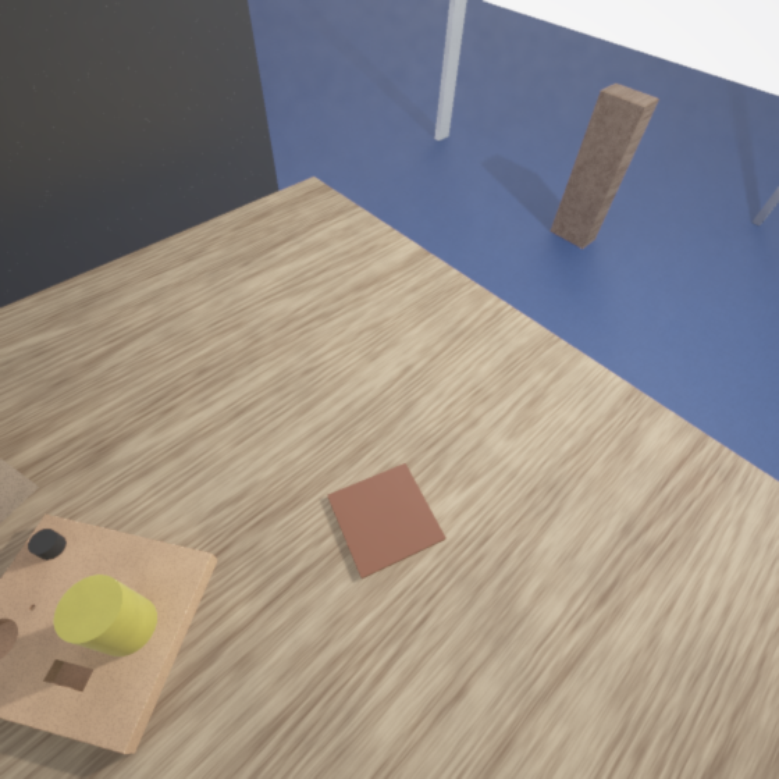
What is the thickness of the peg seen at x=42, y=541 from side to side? Approximately 0.019 m.
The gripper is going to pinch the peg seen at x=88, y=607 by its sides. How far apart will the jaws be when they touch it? Approximately 0.037 m.
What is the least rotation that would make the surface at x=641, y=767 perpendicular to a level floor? Approximately 90 deg.
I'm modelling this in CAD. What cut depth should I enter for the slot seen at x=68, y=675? Approximately 0.012 m.
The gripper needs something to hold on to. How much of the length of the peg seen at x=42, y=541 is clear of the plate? Approximately 0.014 m.
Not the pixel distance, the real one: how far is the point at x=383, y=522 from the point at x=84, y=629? Approximately 0.207 m.
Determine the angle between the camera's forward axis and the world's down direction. Approximately 37 deg.
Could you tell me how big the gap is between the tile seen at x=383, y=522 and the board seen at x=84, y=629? Approximately 0.096 m.
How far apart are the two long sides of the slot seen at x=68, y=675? Approximately 0.013 m.
